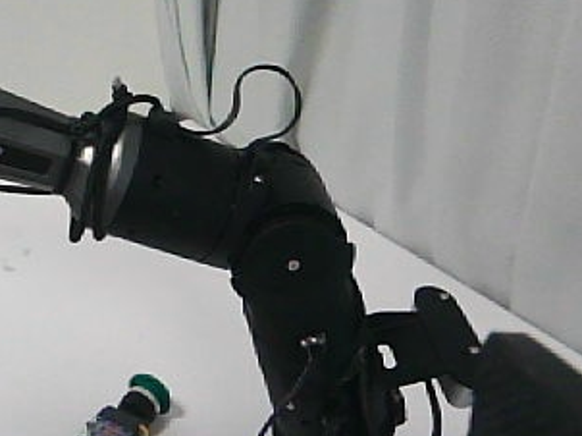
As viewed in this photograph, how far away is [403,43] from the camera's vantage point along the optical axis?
846mm

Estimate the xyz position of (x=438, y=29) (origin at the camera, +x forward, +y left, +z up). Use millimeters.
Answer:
(827, -127, 162)

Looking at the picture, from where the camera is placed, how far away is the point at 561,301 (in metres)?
0.849

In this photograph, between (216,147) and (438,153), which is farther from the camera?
(438,153)

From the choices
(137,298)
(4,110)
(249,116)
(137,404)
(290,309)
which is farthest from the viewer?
(249,116)

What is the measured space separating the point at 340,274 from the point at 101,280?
504mm

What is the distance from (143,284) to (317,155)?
0.248 m

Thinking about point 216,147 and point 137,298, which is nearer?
point 216,147

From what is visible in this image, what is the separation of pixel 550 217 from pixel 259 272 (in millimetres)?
447

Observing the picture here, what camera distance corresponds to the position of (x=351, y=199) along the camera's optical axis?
3.334 ft

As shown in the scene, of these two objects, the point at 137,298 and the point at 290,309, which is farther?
the point at 137,298

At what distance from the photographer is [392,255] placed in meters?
0.969

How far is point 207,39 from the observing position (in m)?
1.038

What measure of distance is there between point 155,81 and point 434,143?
0.405 m

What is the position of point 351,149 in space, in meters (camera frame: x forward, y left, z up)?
(0.974, -0.062, 0.070)

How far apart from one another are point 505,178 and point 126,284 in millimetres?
360

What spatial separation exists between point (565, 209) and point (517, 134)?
7.3 centimetres

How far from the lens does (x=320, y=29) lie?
93.7cm

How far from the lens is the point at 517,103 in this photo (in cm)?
80.2

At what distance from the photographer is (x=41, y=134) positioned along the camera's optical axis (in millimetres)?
412

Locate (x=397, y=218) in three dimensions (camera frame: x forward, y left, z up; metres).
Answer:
(0.974, -0.107, 0.000)

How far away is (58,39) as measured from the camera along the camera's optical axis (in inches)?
39.93

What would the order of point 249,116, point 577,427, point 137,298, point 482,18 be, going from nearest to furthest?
point 577,427 → point 482,18 → point 137,298 → point 249,116
